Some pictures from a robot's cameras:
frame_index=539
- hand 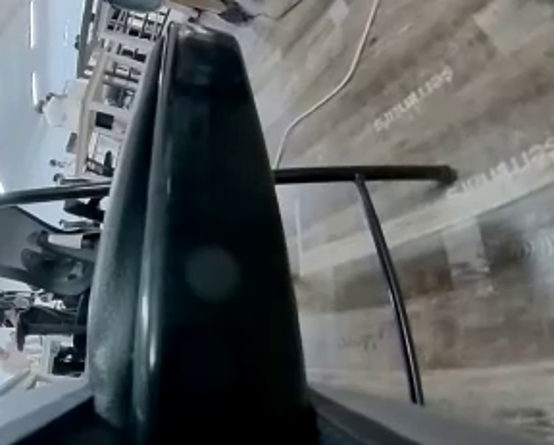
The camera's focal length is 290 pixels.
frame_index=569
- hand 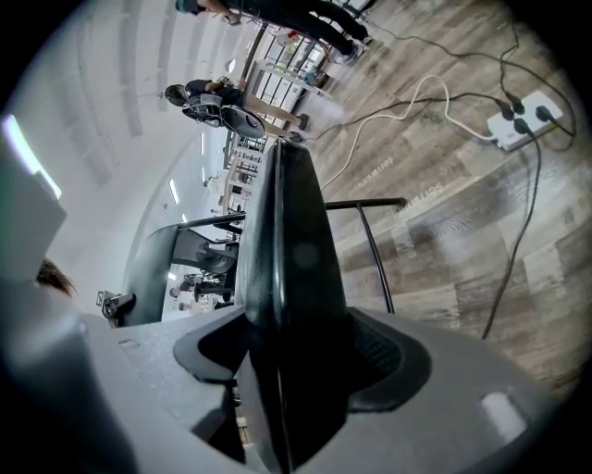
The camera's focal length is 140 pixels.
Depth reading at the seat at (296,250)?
Estimated at 0.100m.
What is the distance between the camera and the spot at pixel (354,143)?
The spot at pixel (354,143) sits about 0.596m away.
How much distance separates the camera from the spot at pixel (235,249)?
Its depth is about 1.274m.
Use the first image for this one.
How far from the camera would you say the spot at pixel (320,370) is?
0.569m, roughly.
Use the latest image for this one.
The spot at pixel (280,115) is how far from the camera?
It's about 1.152m away.
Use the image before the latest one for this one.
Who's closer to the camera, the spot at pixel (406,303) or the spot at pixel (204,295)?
The nearer one is the spot at pixel (204,295).
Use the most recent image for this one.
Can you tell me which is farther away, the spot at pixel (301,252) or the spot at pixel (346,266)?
The spot at pixel (346,266) is further.
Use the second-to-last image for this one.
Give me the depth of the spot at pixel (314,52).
About 0.783m from the camera.
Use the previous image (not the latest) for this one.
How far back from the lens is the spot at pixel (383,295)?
Roughly 0.500m from the viewpoint.
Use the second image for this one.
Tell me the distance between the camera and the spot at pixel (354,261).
The camera is 0.515m from the spot at pixel (354,261).
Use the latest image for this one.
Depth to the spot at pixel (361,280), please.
Close to 0.464m.
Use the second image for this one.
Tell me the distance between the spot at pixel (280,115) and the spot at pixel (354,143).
Somewhere around 1.059m.
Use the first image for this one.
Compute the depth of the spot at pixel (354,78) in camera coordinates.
Roughly 0.645m from the viewpoint.
